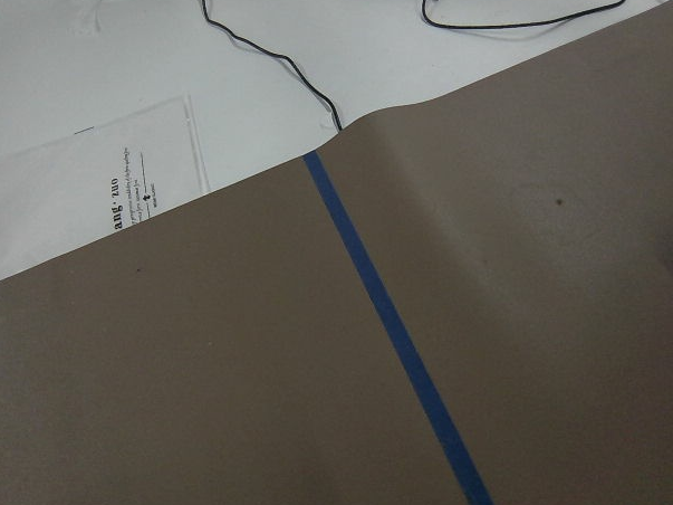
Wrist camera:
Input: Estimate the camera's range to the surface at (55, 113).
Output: 619 millimeters
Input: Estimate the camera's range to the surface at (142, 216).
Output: 501 millimeters
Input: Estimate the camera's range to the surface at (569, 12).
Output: 554 millimeters
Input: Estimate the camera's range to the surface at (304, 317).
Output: 300 millimeters
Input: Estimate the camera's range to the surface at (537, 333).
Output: 270 millimeters
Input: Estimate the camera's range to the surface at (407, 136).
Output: 356 millimeters
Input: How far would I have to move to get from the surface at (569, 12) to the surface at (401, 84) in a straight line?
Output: 200 millimeters
